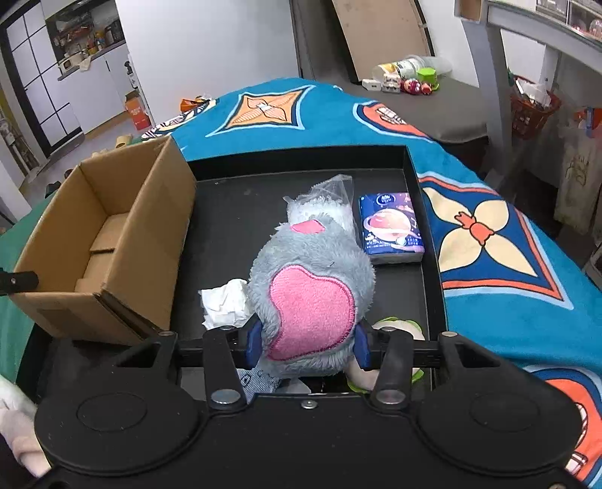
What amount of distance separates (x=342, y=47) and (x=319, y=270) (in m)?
0.714

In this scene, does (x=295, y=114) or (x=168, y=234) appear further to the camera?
(x=295, y=114)

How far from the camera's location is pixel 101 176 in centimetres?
27.2

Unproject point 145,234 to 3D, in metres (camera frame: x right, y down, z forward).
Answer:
(-0.131, -0.010, 0.199)

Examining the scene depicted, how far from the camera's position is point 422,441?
41mm

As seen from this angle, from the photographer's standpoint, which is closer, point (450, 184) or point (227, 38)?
point (450, 184)

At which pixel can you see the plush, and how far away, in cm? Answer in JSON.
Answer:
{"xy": [312, 297], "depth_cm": 11.9}

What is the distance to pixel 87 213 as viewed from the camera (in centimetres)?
27.3

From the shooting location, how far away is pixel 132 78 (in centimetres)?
125.3

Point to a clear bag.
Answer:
(327, 199)

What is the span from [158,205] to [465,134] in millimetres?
499

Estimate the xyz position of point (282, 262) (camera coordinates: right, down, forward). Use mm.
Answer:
(-12, 7, 128)

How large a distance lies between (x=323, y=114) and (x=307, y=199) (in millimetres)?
277

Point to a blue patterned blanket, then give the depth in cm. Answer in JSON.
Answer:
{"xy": [500, 233], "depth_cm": 24.3}

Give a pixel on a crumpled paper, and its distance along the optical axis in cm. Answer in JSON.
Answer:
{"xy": [224, 303], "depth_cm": 20.5}

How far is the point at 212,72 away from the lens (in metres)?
1.247

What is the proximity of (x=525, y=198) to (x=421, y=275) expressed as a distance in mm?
539

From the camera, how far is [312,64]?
0.630 meters

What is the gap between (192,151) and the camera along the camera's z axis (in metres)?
0.438

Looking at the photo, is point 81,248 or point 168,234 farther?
point 81,248

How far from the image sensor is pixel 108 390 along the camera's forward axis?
0.048m

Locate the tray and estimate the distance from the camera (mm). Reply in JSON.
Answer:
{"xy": [233, 222], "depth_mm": 299}

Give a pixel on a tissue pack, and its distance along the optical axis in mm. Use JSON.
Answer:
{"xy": [391, 228], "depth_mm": 237}
